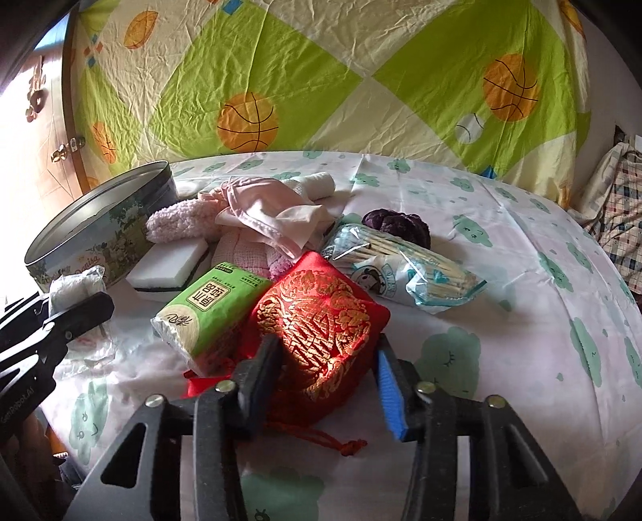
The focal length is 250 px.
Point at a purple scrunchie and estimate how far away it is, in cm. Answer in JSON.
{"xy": [397, 225], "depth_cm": 18.4}
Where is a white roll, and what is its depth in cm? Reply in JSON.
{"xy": [319, 184], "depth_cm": 27.3}
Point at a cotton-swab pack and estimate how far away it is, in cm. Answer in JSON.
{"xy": [401, 269], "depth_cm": 14.3}
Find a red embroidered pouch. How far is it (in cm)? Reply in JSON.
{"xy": [321, 325], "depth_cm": 10.5}
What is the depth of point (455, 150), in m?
0.40
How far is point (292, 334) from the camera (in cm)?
10.6
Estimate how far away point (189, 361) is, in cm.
10.6
